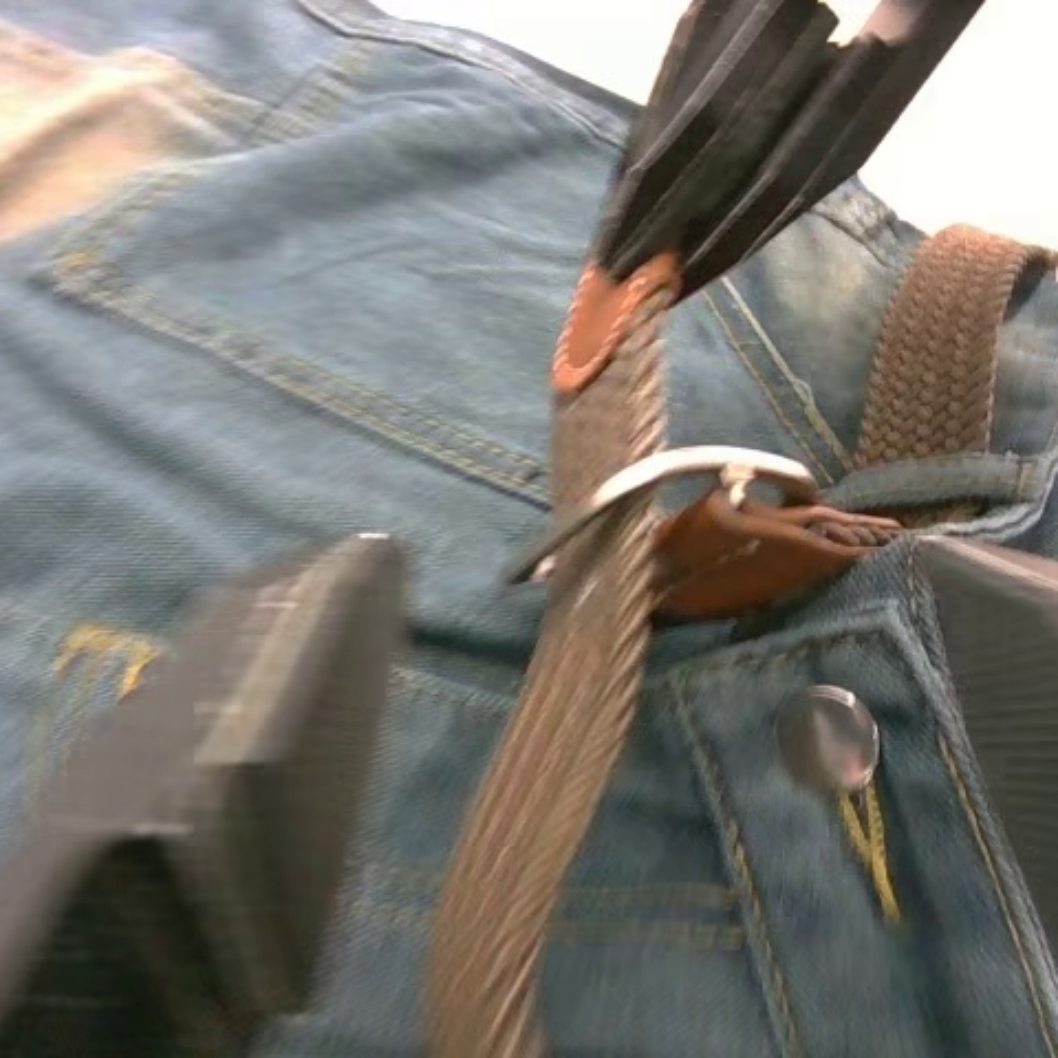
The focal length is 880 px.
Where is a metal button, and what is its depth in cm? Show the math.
Location: (825, 728)
Edges: (779, 739), (878, 739)
Apparent span = 878 - 779 = 99 px
Real span: about 1.7 cm
Distance from the camera = focal length * real span / apparent span = 880 * 1.7 / 99 = 15.1 cm
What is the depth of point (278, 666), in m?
0.07
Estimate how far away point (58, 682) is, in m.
0.17
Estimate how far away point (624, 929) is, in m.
0.16
